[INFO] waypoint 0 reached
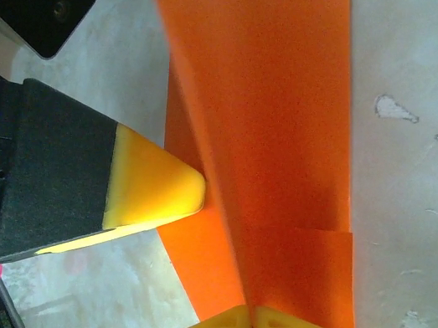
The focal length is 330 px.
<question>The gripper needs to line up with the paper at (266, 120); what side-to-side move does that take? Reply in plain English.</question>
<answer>The left-right offset of the paper at (266, 120) with respect to the end effector is 0.5 cm to the right.</answer>
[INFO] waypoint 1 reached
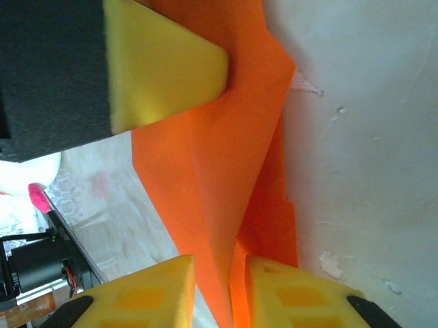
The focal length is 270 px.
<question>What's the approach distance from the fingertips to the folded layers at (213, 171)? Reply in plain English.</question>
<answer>The approach-axis offset between the TCP and the folded layers at (213, 171) is 2.4 cm.</answer>
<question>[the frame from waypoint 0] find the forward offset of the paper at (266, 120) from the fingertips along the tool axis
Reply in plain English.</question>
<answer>The paper at (266, 120) lies ahead of the gripper tips, along the gripper axis, by 4.5 cm.</answer>
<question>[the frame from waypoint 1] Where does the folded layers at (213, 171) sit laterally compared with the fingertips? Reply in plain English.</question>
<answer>The lateral offset of the folded layers at (213, 171) from the gripper fingertips is 0.3 cm to the left.</answer>
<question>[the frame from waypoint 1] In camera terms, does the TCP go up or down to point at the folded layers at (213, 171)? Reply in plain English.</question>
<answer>Pointing the TCP at the folded layers at (213, 171) means moving it in the image up.</answer>
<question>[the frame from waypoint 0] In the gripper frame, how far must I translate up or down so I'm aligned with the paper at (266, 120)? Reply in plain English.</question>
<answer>In the wrist camera image, the vertical offset of the paper at (266, 120) from the gripper's pointing line is 4.8 cm up.</answer>
